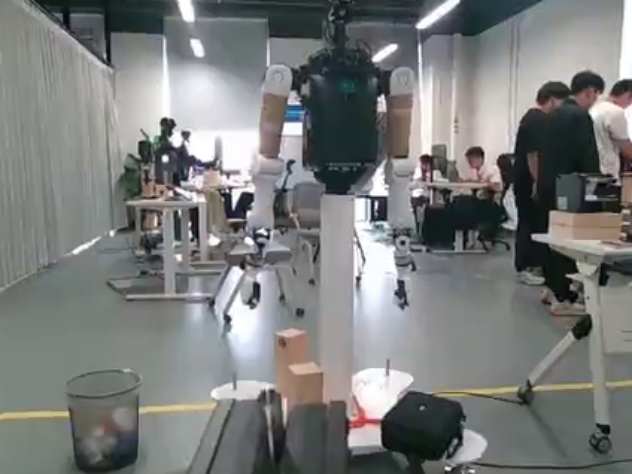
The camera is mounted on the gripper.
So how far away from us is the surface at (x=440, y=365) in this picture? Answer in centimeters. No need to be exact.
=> The depth is 295 centimeters.
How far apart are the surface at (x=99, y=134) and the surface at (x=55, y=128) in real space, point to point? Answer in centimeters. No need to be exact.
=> Best guess: 176 centimeters.
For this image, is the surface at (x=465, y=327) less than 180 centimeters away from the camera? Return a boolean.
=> false
